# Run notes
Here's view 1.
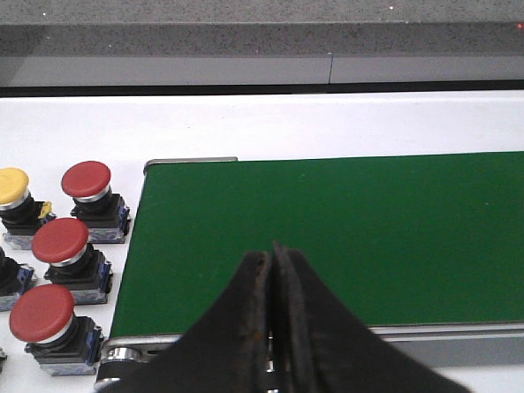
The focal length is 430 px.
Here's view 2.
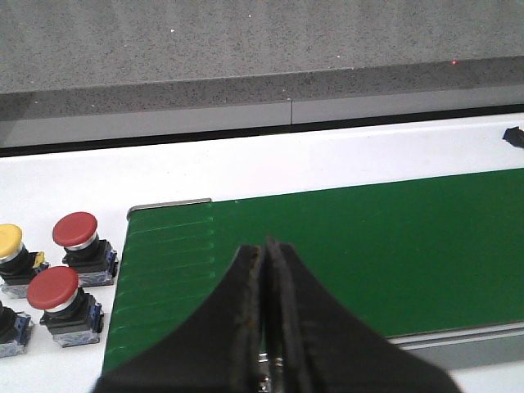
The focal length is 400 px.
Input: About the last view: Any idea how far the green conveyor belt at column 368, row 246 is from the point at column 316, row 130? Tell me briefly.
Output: I'd say 275 mm.
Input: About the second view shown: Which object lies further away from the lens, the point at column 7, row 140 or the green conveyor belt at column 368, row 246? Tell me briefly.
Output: the point at column 7, row 140
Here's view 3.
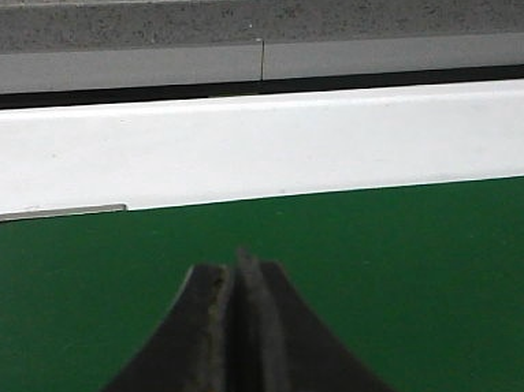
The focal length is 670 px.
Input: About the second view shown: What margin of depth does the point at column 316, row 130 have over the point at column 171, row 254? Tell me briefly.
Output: I'd say 242 mm.
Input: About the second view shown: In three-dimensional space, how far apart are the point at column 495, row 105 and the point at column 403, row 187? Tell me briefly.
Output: roughly 298 mm
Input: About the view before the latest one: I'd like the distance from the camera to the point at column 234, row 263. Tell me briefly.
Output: Around 106 mm.
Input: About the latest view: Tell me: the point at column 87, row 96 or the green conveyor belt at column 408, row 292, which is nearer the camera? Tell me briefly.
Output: That's the green conveyor belt at column 408, row 292.
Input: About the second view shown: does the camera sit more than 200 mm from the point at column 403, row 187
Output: Yes.
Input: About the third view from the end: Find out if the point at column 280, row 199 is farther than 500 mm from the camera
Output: No.
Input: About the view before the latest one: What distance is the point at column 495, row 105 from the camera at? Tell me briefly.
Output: 579 mm, roughly.
